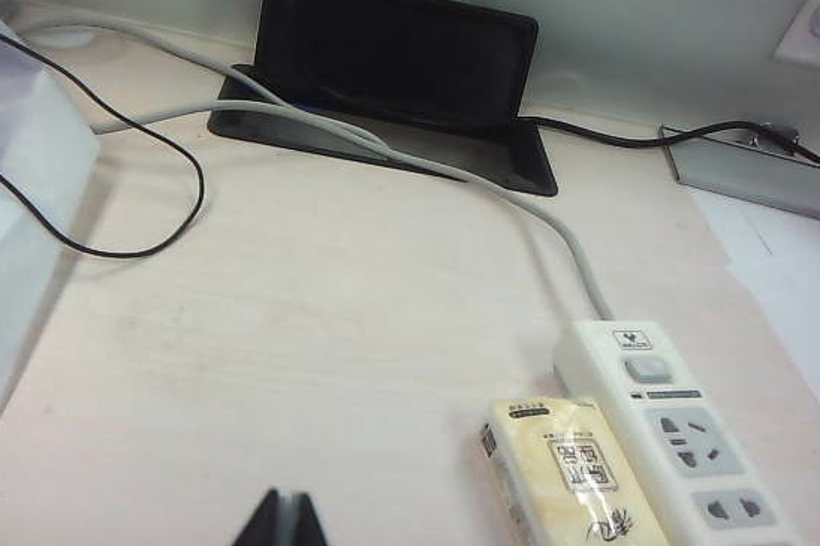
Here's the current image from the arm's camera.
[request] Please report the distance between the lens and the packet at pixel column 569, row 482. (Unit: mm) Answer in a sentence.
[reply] The packet at pixel column 569, row 482 has a depth from the camera of 280 mm.
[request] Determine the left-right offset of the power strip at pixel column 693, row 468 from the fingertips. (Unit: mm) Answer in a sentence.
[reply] The lateral move that lines the hand up with the power strip at pixel column 693, row 468 is 153 mm to the right.
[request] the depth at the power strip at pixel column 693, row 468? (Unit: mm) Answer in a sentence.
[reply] Seen from the camera, the power strip at pixel column 693, row 468 lies at a depth of 291 mm.
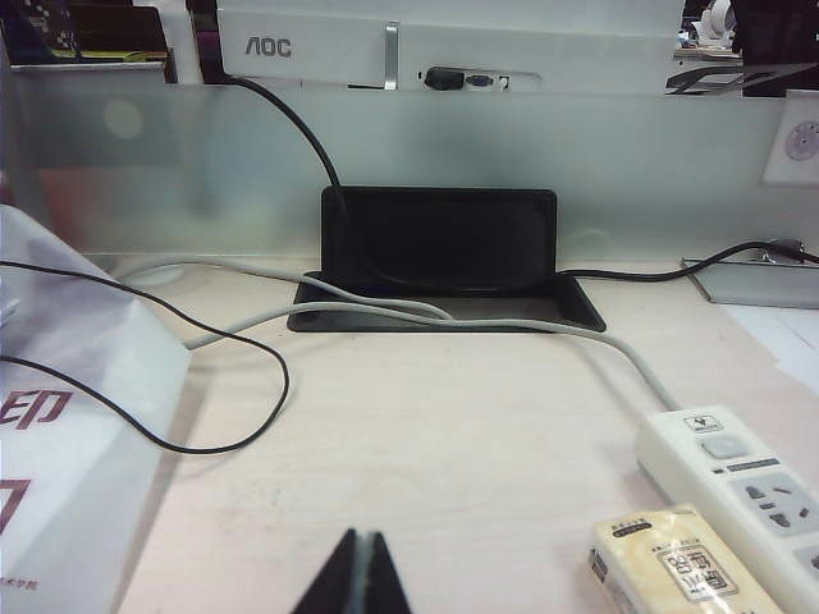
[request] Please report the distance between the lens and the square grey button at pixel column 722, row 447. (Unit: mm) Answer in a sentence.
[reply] The square grey button at pixel column 722, row 447 has a depth from the camera of 303 mm.
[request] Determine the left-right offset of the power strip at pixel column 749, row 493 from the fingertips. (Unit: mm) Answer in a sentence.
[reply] The lateral move that lines the hand up with the power strip at pixel column 749, row 493 is 163 mm to the right.
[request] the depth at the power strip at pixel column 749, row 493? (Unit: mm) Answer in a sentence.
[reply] Seen from the camera, the power strip at pixel column 749, row 493 lies at a depth of 275 mm.
